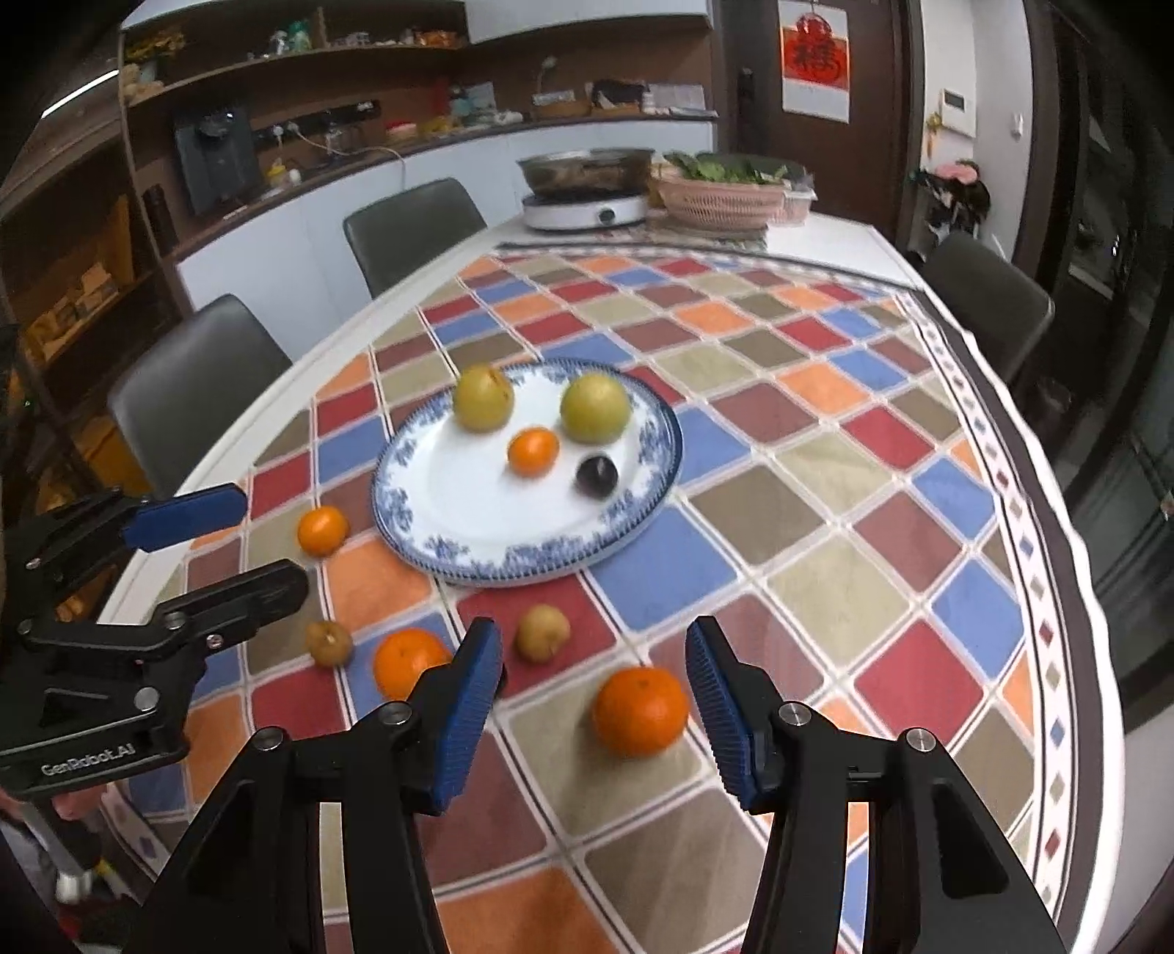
Based on this photo, what's the distance between the big orange at pixel (642,704) and the small yellow fruit at pixel (544,630)? (in cm) Tell me briefly.
Answer:
It's about 6.0 cm.
With the gripper opened to 4 cm, will the small yellow fruit at pixel (544,630) fit between the fingers? True or false?
Answer:
true
Which has the larger distance to the camera, the big orange at pixel (642,704) or the blue-and-white plate at pixel (454,511)? Tell me briefly.
Answer:
The blue-and-white plate is the more distant one.
